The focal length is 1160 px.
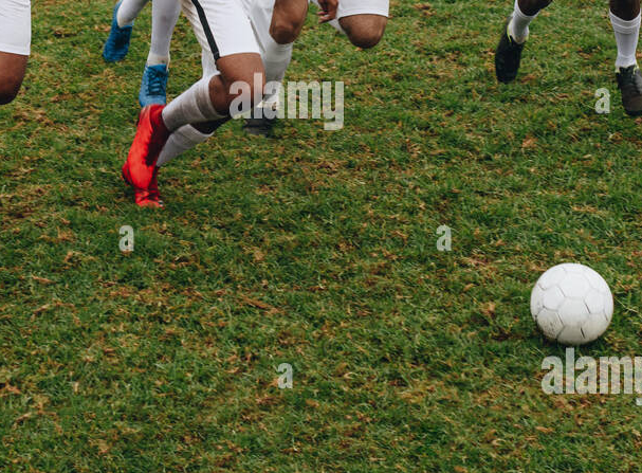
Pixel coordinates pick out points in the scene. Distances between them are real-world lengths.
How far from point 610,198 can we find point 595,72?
1.82 m

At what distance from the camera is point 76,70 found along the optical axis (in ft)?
26.8

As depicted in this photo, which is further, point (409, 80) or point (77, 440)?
point (409, 80)

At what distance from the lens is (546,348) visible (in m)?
5.61

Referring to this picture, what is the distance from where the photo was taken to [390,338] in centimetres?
571

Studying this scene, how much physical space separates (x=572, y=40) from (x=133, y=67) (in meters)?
3.36

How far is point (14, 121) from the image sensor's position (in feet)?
24.5

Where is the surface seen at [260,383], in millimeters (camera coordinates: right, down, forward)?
(-279, 673, 5375)

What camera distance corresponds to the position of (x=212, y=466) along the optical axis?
193 inches

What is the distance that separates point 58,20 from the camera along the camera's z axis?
353 inches

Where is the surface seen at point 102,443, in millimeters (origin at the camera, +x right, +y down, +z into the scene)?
(-934, 880, 4971)

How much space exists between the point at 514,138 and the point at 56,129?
117 inches

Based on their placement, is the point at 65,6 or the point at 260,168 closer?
the point at 260,168

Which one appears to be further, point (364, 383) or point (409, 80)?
point (409, 80)

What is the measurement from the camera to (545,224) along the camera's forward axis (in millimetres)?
6597

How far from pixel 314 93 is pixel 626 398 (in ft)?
11.5

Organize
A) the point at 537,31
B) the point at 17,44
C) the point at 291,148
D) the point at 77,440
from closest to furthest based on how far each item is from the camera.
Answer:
the point at 77,440 < the point at 17,44 < the point at 291,148 < the point at 537,31

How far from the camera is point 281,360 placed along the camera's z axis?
5.53 meters

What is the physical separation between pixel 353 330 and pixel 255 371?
0.59 metres

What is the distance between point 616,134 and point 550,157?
1.90ft

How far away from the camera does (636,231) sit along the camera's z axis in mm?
6591

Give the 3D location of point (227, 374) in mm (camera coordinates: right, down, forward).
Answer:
(-433, 635, 5410)

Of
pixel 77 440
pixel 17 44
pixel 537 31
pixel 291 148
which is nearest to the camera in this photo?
pixel 77 440
